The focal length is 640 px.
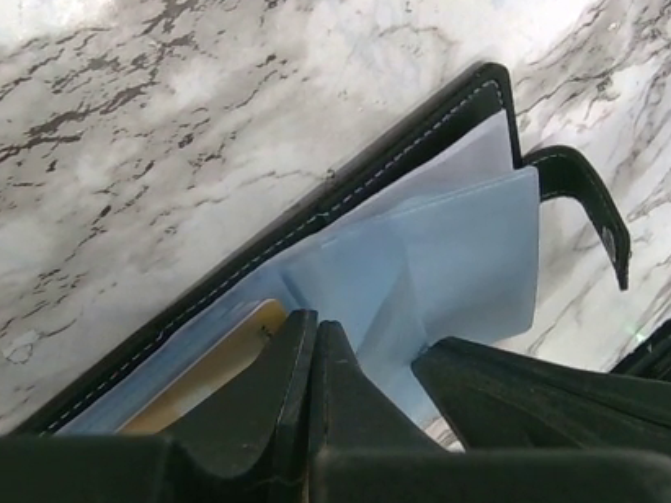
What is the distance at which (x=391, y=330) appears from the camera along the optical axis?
0.575 ft

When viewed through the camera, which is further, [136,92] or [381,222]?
[381,222]

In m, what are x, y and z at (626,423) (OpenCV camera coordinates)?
(0.068, 0.040, 0.148)

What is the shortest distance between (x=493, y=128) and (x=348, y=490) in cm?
14.2

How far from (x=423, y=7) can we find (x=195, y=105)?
0.054 m

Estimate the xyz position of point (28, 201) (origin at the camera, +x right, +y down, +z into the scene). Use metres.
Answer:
(-0.052, -0.008, 0.107)

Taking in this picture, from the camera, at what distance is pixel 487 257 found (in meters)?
0.180

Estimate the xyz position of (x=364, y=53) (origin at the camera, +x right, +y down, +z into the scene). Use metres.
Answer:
(0.006, -0.041, 0.132)

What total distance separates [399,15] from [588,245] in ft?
0.473

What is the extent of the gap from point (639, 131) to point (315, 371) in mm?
166

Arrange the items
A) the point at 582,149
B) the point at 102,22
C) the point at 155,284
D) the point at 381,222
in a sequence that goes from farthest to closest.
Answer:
the point at 582,149 → the point at 381,222 → the point at 155,284 → the point at 102,22

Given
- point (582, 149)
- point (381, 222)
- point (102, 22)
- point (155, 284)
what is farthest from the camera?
point (582, 149)

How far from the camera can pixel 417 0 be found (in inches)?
5.26

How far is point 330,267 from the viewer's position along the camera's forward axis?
0.492ft

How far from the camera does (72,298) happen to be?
0.399 feet

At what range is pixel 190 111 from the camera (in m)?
0.116

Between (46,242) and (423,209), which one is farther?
(423,209)

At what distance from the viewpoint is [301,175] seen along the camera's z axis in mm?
140

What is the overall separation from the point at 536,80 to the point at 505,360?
76mm

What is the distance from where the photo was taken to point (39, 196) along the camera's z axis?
0.108 m

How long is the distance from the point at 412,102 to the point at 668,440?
9.5 centimetres

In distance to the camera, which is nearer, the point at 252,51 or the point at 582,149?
the point at 252,51

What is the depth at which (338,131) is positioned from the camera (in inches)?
5.48
